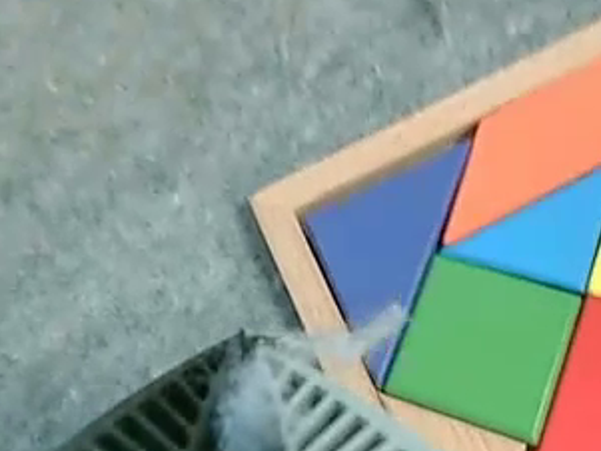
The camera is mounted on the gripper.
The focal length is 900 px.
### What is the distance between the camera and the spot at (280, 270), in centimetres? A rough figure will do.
The depth is 23 centimetres.

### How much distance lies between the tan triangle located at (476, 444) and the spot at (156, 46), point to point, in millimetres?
The distance is about 149 millimetres.

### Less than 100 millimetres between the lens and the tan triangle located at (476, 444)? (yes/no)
no

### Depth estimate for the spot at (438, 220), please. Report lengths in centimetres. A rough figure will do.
The spot at (438, 220) sits about 22 centimetres away.

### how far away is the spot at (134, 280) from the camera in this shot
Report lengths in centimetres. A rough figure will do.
It's 24 centimetres away.

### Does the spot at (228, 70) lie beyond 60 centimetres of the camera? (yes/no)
no

